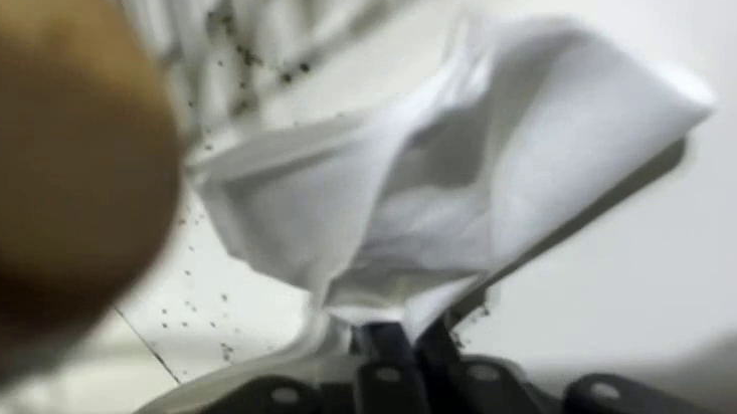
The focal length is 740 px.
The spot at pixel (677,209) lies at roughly 15 centimetres from the camera.
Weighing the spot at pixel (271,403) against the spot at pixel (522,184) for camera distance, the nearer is the spot at pixel (271,403).
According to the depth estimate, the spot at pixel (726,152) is 14 centimetres from the camera.
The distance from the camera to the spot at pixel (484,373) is 13 centimetres.
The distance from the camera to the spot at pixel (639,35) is 14 centimetres.
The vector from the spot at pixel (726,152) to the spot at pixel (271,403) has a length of 9 centimetres.
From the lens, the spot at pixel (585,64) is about 14 centimetres away.
